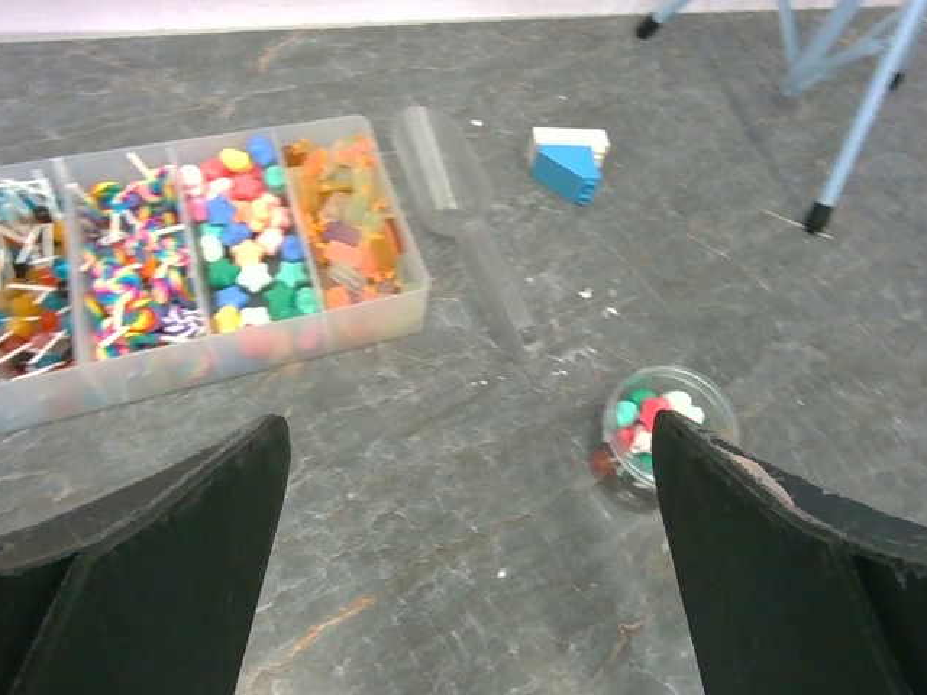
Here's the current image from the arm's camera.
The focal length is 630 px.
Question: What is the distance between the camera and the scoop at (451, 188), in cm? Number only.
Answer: 51.9

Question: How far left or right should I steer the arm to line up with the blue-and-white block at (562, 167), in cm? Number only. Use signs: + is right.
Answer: 7.7

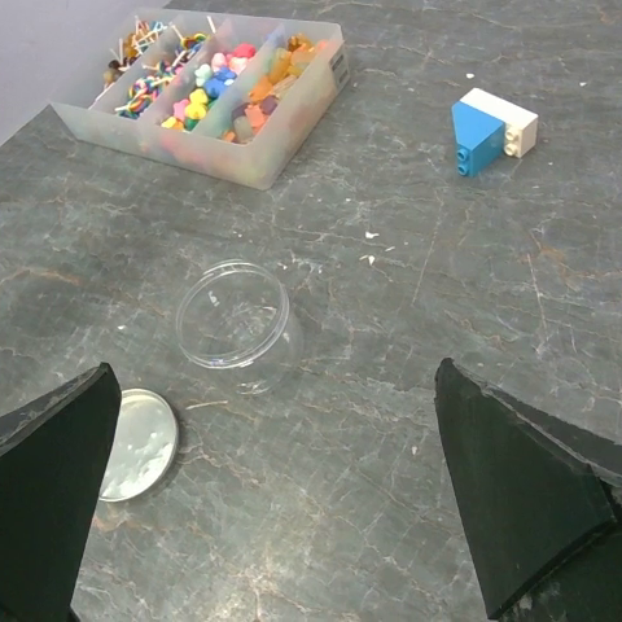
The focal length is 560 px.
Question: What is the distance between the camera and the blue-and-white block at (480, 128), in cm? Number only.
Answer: 44.7

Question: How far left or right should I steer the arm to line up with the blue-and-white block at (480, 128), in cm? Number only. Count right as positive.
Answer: 16.1

